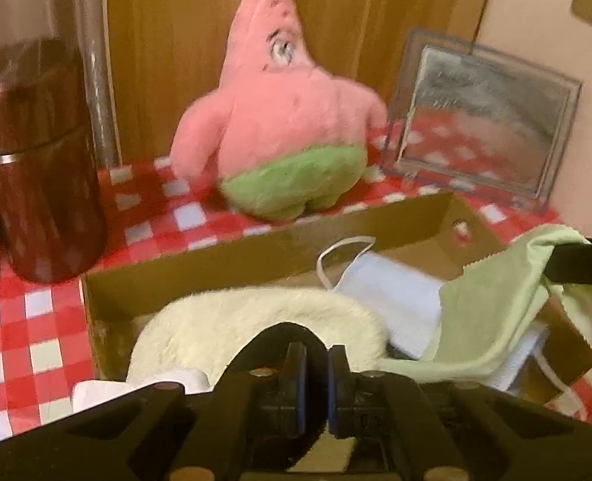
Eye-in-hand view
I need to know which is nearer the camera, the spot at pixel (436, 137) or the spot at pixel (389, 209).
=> The spot at pixel (389, 209)
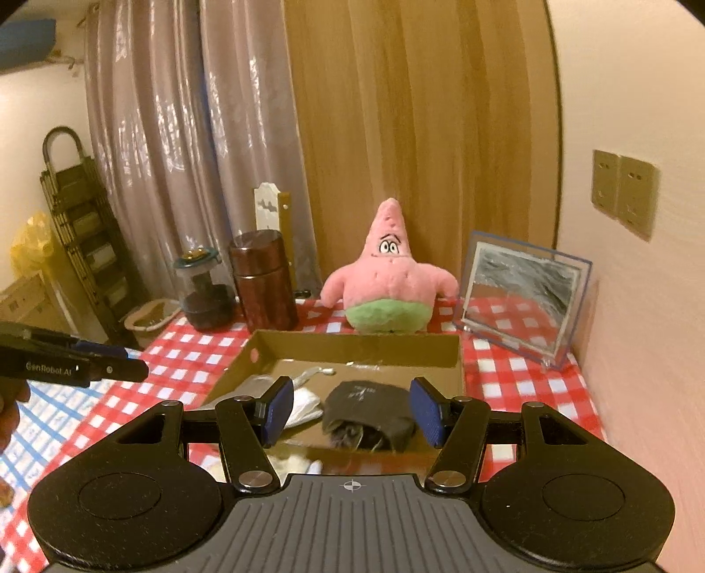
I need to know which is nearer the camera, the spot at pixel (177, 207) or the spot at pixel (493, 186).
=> The spot at pixel (493, 186)
